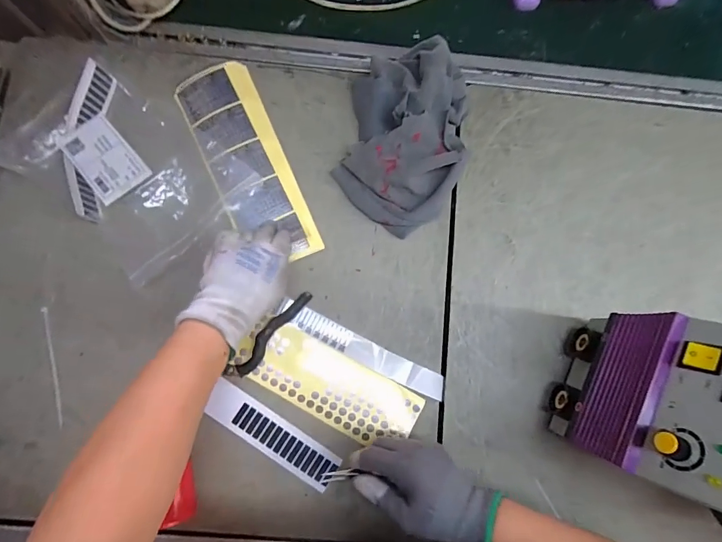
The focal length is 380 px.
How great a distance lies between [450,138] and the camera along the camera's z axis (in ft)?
1.574

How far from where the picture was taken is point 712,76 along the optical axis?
0.573 metres

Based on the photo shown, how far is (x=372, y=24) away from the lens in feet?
1.810

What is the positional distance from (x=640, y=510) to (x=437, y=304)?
0.322 m

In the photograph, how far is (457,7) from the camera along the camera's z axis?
0.563m

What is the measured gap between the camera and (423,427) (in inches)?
18.49

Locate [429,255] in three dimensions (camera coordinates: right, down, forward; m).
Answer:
(0.090, -0.021, 0.500)

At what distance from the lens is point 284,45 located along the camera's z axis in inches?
21.53

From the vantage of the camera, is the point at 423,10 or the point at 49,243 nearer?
the point at 49,243

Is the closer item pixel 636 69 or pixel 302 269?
pixel 302 269

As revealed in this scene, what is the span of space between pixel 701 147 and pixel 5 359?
37.31 inches

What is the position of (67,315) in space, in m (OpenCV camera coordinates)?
(-0.360, 0.055, 0.469)

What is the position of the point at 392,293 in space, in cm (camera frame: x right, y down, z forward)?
(4.0, 2.8, 49.4)

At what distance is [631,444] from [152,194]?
554 mm

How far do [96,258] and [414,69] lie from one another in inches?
17.99

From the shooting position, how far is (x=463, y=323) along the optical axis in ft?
1.612

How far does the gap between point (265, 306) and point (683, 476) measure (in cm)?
38.3

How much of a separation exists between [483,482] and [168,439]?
1.208ft

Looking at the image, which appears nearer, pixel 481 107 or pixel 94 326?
pixel 94 326

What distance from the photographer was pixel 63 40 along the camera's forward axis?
0.542m

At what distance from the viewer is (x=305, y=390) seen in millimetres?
472
